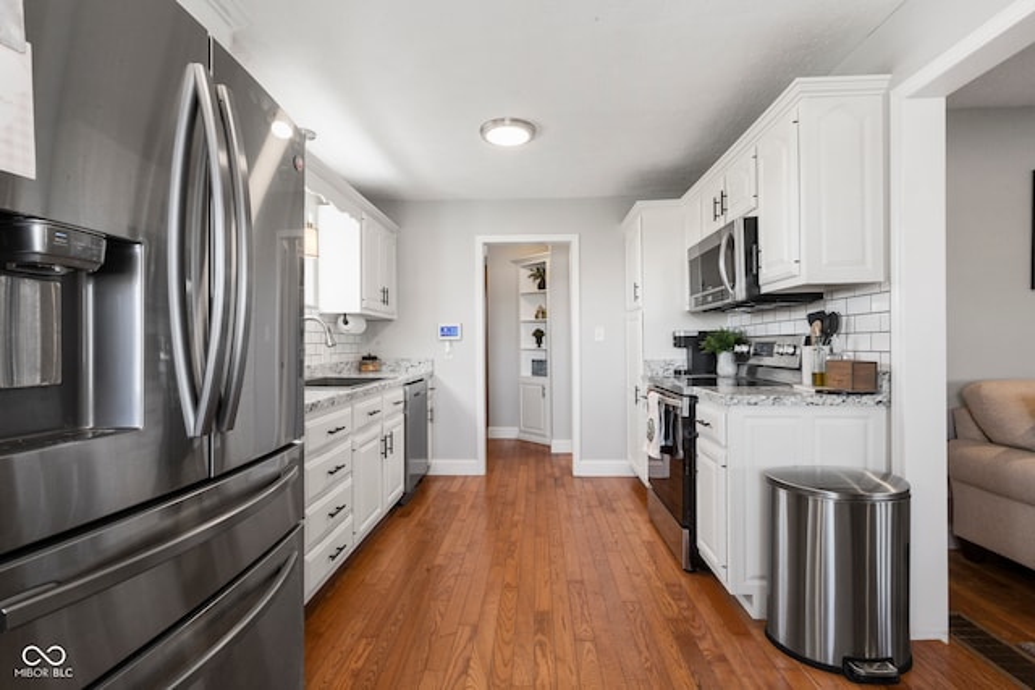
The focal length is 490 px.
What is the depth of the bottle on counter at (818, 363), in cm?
225.2
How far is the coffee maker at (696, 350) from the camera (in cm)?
343.5
